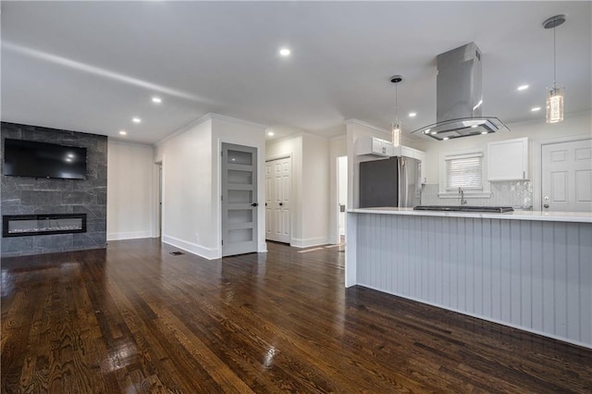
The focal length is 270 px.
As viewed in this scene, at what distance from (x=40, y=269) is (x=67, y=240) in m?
1.81

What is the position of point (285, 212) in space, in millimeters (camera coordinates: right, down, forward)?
(-259, 371, 6555)

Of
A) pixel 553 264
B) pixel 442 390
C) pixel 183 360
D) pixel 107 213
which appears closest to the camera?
pixel 442 390

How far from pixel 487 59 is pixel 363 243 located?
2.45 meters

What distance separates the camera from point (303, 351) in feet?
6.37

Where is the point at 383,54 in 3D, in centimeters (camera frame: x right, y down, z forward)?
(89, -146, 276)

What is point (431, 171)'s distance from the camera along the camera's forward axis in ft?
20.7

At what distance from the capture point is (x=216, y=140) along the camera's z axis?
482cm

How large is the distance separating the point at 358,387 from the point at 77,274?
4215mm

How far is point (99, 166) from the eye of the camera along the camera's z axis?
6.18 m

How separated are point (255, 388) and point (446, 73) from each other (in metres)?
3.16

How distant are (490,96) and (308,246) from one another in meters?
4.21

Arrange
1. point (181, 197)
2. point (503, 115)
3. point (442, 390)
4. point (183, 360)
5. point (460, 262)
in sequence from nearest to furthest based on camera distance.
1. point (442, 390)
2. point (183, 360)
3. point (460, 262)
4. point (503, 115)
5. point (181, 197)

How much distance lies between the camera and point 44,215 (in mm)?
5535

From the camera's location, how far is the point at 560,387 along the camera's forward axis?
1.58 metres

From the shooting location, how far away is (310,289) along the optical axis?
3.29 metres

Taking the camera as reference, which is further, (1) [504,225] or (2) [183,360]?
(1) [504,225]

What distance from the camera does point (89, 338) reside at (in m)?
2.11

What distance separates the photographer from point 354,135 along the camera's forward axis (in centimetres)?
515

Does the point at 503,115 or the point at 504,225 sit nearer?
the point at 504,225

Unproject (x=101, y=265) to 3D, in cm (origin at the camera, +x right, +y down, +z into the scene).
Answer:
(-316, 112, 437)

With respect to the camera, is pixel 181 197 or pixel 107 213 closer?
pixel 181 197

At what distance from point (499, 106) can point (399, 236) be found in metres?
3.09
